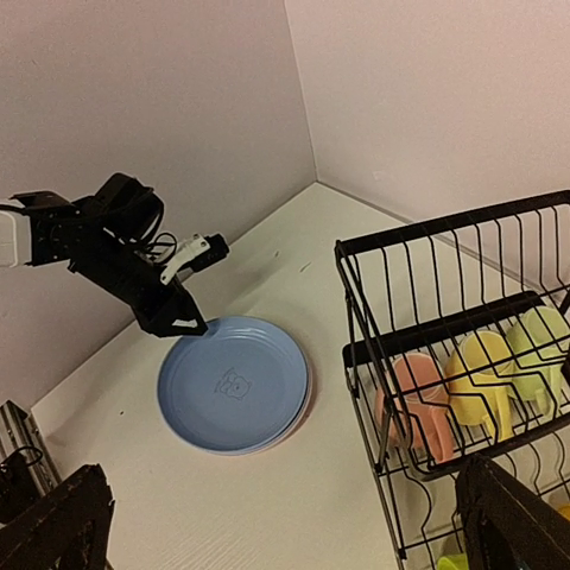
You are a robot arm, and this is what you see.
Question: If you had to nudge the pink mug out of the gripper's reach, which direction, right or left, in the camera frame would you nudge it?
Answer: right

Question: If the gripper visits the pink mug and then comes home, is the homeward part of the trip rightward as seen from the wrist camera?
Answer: no

